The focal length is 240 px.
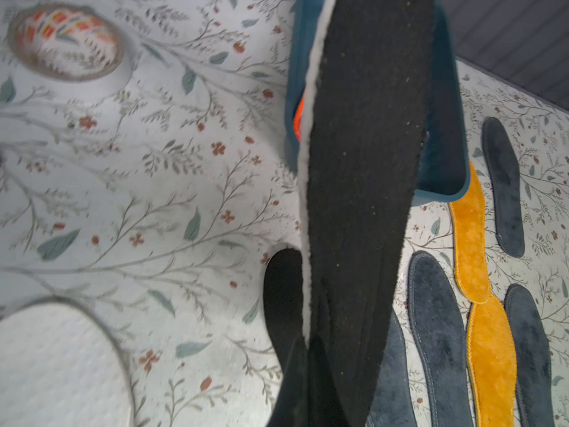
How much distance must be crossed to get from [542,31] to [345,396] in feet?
2.297

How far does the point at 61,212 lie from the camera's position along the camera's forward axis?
23.8cm

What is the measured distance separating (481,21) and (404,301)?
527mm

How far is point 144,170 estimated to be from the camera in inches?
10.42

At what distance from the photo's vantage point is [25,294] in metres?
0.217

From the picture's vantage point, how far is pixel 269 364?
0.242m

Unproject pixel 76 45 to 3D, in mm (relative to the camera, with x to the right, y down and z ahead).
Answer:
(-224, -171, 282)

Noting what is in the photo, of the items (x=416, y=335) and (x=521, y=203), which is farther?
(x=521, y=203)

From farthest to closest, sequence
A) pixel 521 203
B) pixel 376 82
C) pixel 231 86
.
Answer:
pixel 521 203 > pixel 231 86 > pixel 376 82

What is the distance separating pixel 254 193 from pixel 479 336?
34.7cm

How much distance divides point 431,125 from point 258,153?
0.887 ft

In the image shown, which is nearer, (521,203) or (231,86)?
(231,86)

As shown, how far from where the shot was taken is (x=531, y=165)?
17.15 inches

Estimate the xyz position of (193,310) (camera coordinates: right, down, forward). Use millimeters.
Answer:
(-86, 87, 240)

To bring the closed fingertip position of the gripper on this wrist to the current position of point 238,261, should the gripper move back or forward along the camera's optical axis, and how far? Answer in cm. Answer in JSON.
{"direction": "forward", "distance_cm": 16.7}

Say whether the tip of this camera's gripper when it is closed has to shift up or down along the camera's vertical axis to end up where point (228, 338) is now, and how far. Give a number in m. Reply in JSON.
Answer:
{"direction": "down", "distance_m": 0.064}

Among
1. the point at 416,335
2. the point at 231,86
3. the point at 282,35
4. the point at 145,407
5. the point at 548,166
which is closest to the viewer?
the point at 145,407

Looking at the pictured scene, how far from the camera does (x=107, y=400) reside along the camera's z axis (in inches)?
8.16

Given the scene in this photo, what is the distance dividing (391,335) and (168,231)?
0.269 metres

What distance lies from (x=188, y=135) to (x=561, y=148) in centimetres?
76.2

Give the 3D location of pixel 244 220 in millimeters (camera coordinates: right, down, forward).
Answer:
(-43, 7, 275)

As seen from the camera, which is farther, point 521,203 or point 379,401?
point 521,203

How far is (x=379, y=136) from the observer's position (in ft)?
0.321

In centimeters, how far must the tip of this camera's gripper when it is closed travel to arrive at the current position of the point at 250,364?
17.4

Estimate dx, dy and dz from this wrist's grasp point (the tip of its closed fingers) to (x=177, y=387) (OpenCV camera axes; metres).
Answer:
(-0.103, 0.094, 0.127)

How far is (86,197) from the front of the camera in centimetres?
24.6

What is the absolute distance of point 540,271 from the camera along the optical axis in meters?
0.366
